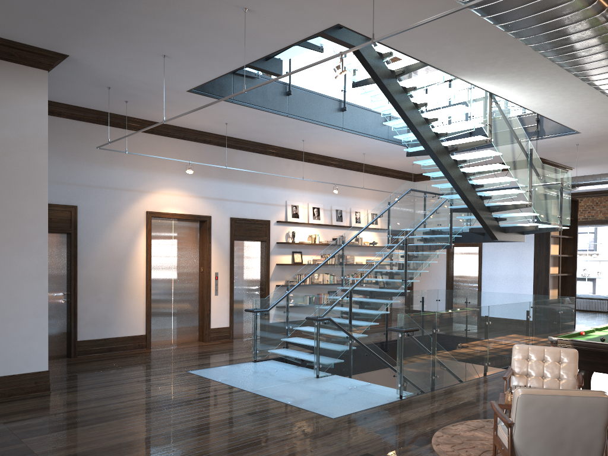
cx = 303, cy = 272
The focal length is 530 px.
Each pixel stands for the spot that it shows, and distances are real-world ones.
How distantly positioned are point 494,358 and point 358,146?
5.87 metres

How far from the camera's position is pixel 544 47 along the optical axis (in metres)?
4.63

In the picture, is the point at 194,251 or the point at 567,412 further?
the point at 194,251

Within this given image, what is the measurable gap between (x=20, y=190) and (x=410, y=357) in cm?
543

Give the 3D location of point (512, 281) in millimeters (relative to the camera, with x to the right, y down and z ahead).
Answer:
(5486, 230, 13842)

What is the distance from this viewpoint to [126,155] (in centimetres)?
992

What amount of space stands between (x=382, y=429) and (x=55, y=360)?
6.19m

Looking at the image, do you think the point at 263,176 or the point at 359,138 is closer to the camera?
the point at 359,138

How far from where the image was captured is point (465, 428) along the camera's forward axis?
18.3 ft

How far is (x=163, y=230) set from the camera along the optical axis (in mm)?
10769

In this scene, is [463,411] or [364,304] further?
[364,304]

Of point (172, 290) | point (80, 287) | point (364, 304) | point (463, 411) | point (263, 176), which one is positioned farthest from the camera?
point (263, 176)

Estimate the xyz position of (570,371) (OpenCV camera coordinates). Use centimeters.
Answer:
(287, 106, 567)

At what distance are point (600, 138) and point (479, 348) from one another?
6.00 m

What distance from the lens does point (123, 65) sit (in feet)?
23.4

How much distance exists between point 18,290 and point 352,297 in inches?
189

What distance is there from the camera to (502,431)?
4.30 m

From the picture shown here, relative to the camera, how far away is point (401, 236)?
9.40 metres

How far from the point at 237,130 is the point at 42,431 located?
23.3 ft

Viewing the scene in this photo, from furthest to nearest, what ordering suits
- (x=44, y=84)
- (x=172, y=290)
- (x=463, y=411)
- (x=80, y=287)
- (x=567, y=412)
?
(x=172, y=290) → (x=80, y=287) → (x=44, y=84) → (x=463, y=411) → (x=567, y=412)

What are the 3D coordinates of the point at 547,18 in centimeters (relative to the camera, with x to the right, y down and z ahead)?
(188, -197, 406)

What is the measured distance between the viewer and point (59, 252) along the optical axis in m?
9.33

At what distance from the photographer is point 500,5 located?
3.87 meters
